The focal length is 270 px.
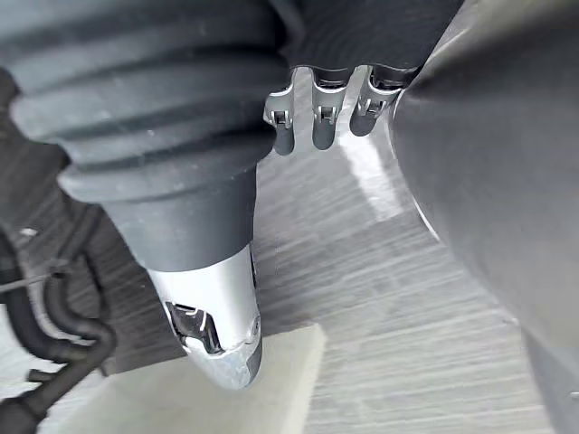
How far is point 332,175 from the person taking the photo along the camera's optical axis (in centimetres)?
63.8

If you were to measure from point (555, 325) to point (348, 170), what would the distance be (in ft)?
1.81

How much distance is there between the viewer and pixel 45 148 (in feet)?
2.86

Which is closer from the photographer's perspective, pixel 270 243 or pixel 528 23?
pixel 528 23

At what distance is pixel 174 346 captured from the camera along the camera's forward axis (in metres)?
0.99

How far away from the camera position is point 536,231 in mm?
95

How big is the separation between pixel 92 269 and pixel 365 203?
3.193ft

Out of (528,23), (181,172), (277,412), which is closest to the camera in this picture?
(181,172)

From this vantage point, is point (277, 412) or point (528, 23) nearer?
point (528, 23)

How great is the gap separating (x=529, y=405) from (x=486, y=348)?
0.667 ft

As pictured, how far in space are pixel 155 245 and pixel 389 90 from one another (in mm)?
109

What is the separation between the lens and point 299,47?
0.08m

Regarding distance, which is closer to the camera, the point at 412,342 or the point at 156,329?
the point at 412,342

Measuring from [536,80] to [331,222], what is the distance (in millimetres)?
593

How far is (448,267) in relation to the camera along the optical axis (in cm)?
62.3

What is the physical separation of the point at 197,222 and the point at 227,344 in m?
0.04

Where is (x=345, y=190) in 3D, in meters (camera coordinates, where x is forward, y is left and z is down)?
(0.639, -0.147, -0.087)

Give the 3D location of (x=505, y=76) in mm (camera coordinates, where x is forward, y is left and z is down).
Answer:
(95, -79, -54)

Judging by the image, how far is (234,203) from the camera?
0.07m

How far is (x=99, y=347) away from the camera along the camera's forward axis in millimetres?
737

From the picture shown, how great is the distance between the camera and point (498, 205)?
109mm

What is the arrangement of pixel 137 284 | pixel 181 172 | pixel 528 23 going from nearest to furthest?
pixel 181 172 < pixel 528 23 < pixel 137 284

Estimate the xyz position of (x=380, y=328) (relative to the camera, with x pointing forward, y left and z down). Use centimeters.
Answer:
(72.9, -26.2, 27.2)
